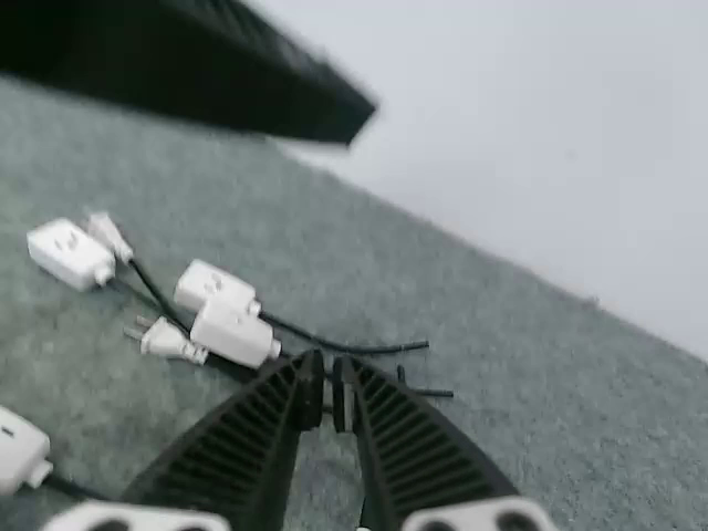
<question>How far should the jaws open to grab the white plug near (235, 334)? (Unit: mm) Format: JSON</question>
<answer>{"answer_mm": 30}</answer>
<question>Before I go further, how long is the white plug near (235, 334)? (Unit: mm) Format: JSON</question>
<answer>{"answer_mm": 57}</answer>
